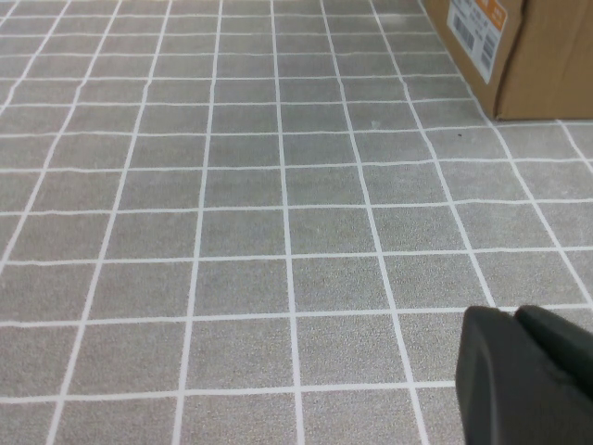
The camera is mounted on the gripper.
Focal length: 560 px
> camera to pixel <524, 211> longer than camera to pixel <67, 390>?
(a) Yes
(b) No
(a)
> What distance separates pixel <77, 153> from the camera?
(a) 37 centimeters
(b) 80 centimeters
(a)
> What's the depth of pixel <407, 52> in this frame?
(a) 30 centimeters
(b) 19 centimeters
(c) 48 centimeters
(c)
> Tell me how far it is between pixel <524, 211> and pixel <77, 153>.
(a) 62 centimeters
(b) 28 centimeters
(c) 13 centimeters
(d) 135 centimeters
(b)
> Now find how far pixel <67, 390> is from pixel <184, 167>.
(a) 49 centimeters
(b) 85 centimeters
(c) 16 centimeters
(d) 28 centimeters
(c)
